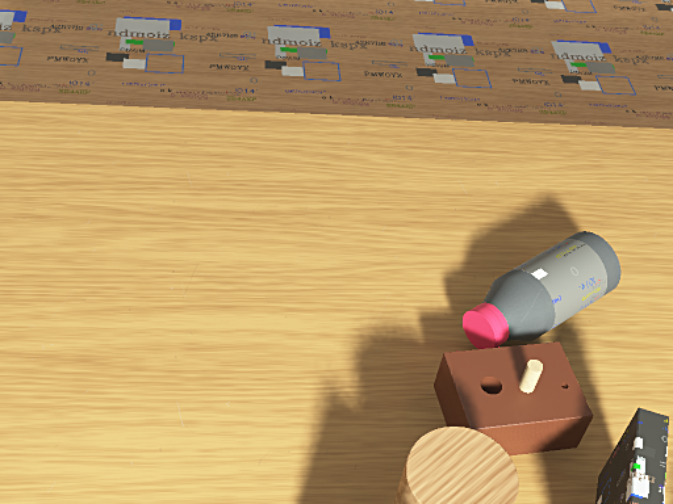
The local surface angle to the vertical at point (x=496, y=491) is 90°.
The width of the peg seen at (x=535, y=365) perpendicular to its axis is 9 millimetres.
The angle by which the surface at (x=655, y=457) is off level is 0°.
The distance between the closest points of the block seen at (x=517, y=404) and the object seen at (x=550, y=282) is 9 millimetres.
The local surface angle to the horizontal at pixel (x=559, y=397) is 0°.
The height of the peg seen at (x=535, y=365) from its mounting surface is 21 millimetres.
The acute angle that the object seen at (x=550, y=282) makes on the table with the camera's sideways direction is 39°.
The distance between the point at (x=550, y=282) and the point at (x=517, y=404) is 99 millimetres.
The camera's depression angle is 45°.
